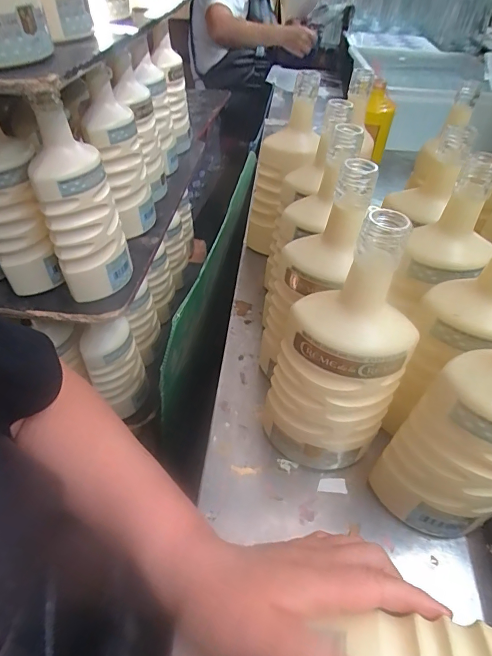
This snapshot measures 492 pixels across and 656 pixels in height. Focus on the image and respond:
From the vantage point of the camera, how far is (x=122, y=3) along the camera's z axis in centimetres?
48.9

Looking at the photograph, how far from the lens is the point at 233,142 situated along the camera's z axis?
4.391 ft

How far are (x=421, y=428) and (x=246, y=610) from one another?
18.0cm

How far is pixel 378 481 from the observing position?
0.374m

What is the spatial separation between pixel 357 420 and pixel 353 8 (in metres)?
1.045

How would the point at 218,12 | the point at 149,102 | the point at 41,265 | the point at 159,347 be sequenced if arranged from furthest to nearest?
the point at 218,12 → the point at 159,347 → the point at 149,102 → the point at 41,265

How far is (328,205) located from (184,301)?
234 millimetres

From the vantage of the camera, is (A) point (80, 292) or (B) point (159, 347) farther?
(B) point (159, 347)

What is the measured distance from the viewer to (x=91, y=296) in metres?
0.520

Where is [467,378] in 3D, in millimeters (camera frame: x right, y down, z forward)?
(151, 34, 275)

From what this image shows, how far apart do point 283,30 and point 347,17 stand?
15.6 cm

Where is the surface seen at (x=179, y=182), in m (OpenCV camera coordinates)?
(-0.124, -0.274, 0.757)

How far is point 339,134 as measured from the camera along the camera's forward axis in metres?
0.375

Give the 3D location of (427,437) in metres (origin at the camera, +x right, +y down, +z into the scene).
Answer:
(0.138, 0.083, 0.307)

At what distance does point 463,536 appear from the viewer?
1.201ft

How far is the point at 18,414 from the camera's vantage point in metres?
0.291

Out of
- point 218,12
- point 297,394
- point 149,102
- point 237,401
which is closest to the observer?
point 297,394

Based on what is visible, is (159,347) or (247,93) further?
(247,93)

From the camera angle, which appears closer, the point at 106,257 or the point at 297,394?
the point at 297,394

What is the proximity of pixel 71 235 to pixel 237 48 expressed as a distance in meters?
0.951

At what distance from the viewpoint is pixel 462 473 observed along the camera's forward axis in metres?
0.296

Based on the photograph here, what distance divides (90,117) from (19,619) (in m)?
0.520

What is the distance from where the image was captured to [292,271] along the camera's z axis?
369 millimetres
